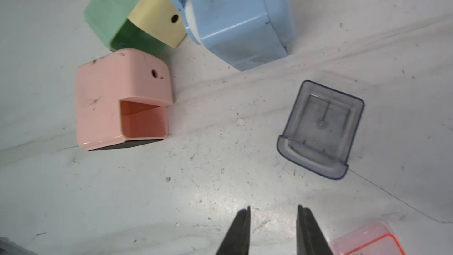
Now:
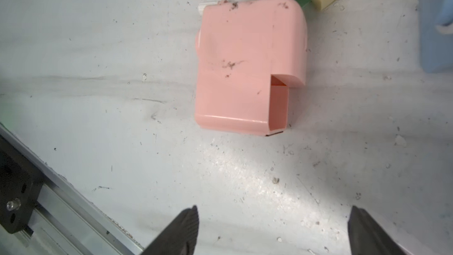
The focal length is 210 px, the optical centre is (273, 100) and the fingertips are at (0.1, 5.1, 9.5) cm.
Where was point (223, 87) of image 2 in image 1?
[92, 117]
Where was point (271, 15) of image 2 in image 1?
[115, 62]
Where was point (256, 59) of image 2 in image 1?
[109, 93]
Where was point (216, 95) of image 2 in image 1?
[89, 124]
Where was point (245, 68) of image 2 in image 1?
[103, 100]
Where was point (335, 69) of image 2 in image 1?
[193, 85]
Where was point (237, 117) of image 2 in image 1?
[104, 135]
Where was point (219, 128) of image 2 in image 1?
[94, 146]
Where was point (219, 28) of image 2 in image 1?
[86, 79]
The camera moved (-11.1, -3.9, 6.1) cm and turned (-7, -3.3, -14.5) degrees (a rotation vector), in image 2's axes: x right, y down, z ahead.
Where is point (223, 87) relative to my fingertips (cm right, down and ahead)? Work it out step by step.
In image 1: (92, 117)
Lens distortion: small
With the camera's turn undone = (92, 117) rotated by (7, 3.3, 14.5) degrees = (115, 49)
Parallax in x = 115 - 223 = -108 px
Pixels from centre = 115 - 273 = -158 px
Depth = (focal length · move right - pixels from centre · move ahead) / parallax = (210 · (-11.1) - (-158) · 6.1) / (-108) = (-2331 - (-963.8)) / (-108) = -1367.2 / (-108) = 12.7 cm
Right of the camera = (x - centre x) · depth / focal length = (223 - 273) · 12.7 / 210 = -3.0 cm
Down from the camera = (y - centre y) · depth / focal length = (87 - 100) · 12.7 / 210 = -0.8 cm
From the fingertips = (right, down, depth) - fingertips = (-3.0, -0.8, 12.7) - (0.1, 5.1, 9.5) = (-3.1, -5.9, 3.2) cm
Between the fingers? no
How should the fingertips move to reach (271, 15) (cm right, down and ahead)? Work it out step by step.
In image 1: (115, 62)
Lens distortion: small
With the camera's turn undone = (115, 62) rotated by (7, 3.3, 14.5) degrees = (145, 0)
Parallax in x = 145 - 271 = -126 px
Pixels from centre = 145 - 273 = -128 px
Depth = (focal length · move right - pixels from centre · move ahead) / parallax = (210 · (-11.1) - (-128) · 6.1) / (-126) = (-2331 - (-780.8)) / (-126) = -1550.2 / (-126) = 12.3 cm
Right of the camera ≈ -0.1 cm
Down from the camera ≈ -4.7 cm
From the fingertips = (right, down, depth) - fingertips = (-0.1, -4.7, 12.3) - (0.1, 5.1, 9.5) = (-0.2, -9.8, 2.8) cm
Between the fingers? no
